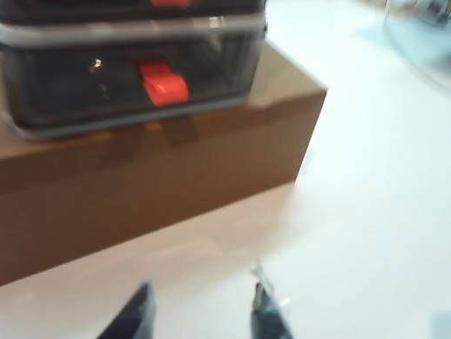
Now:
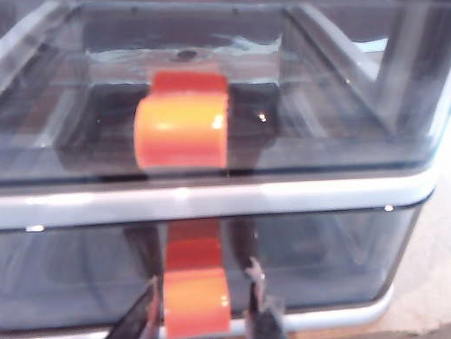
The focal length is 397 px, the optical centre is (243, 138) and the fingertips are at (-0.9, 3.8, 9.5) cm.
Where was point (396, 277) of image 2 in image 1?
[253, 80]
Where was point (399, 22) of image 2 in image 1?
out of view
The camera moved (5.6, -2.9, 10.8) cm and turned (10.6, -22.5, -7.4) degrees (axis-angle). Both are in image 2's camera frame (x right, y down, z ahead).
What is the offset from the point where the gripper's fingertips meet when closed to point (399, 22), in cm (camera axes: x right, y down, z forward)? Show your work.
In image 1: out of view, so can't triangulate
Estimated depth ~ 8.7 cm
Right of the camera = (x - centre x) * depth / focal length = (399 - 243) * 8.7 / 397 = 3.4 cm
Down from the camera = (y - centre y) * depth / focal length = (22 - 138) * 8.7 / 397 = -2.5 cm
Offset = (right, down, depth) - fingertips = (3.4, -2.5, 8.7) - (-0.9, 3.8, 9.5) = (4.3, -6.3, -0.8) cm
Would the fingertips close on that exact spot? no
